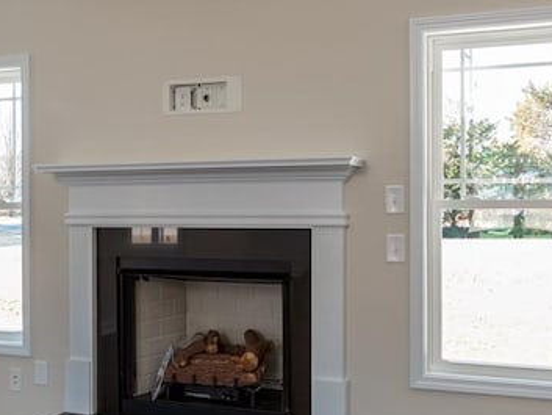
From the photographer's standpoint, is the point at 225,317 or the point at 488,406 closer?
the point at 488,406

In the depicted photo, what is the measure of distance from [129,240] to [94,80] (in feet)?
2.82

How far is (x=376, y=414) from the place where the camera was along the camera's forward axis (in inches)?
137

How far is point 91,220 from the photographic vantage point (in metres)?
3.86

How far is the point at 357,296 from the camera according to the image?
3524 millimetres

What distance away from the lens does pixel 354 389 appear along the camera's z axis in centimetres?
351

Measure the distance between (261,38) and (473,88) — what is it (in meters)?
0.99

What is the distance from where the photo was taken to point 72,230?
154 inches

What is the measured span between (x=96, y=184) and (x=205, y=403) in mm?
1236

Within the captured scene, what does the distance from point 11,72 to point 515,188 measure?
8.83ft

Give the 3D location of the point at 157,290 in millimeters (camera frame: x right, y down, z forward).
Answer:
(-628, 437, 3987)

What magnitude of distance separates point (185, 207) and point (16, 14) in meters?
1.49

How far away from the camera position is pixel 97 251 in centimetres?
389

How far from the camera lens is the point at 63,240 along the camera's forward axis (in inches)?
157

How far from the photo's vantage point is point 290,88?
3.65 metres

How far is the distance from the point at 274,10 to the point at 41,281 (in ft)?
6.06

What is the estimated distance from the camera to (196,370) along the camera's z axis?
3794 mm

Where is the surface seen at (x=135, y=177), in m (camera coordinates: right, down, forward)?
(-0.70, -0.15, 3.76)

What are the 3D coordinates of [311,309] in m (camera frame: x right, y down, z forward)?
(0.16, 0.47, 3.54)

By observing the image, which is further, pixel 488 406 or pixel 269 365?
pixel 269 365
